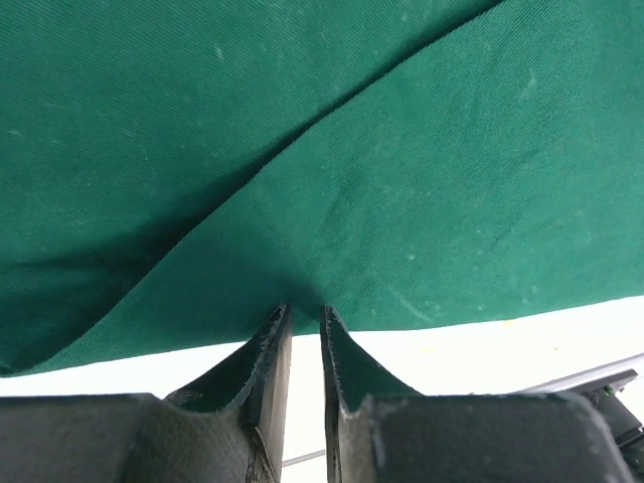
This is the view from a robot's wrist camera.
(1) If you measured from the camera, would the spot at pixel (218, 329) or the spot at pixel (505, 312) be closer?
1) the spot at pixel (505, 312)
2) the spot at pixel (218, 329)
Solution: 2)
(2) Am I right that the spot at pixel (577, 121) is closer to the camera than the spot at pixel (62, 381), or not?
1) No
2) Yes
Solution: 2)
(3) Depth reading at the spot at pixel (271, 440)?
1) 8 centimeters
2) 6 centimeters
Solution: 1)
